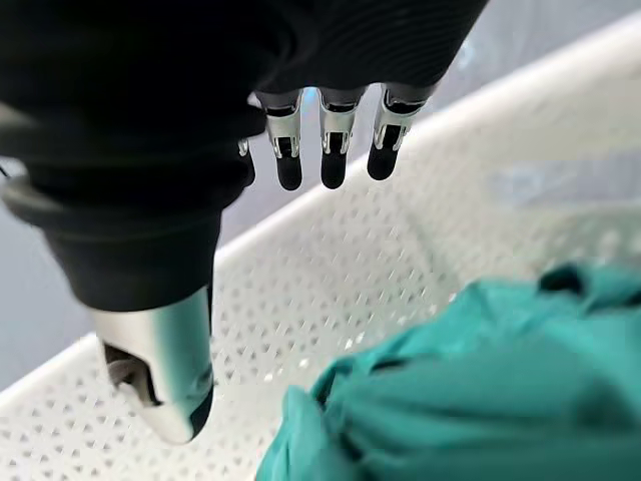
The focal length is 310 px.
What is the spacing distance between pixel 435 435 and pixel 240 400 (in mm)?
153

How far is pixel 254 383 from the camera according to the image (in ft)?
0.679

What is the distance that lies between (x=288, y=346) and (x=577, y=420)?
16.0cm

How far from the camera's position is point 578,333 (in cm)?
8.1

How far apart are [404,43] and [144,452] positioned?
9.55 inches

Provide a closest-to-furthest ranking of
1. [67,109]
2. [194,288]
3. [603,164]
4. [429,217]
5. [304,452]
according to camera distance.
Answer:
[67,109], [194,288], [304,452], [603,164], [429,217]

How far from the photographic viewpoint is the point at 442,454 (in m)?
0.077

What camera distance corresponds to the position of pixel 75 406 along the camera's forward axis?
186mm

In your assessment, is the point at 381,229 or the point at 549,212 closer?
the point at 549,212

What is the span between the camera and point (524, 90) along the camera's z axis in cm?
15.2

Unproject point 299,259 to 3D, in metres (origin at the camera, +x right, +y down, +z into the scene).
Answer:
(-0.004, 0.002, 0.208)

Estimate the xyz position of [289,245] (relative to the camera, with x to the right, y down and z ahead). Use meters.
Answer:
(-0.010, -0.007, 0.206)

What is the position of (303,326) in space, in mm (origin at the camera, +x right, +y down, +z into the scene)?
(-1, 47, 211)

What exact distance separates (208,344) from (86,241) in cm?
3.6

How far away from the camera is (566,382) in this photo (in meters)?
0.073

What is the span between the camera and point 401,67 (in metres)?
0.079

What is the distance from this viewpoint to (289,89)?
8.5 centimetres

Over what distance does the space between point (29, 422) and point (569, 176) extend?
1.046 ft

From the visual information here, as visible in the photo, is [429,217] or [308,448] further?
[429,217]

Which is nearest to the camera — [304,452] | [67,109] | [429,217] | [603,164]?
[67,109]

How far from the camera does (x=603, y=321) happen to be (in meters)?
0.080

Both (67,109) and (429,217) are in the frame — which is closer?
(67,109)

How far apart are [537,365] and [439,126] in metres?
0.138
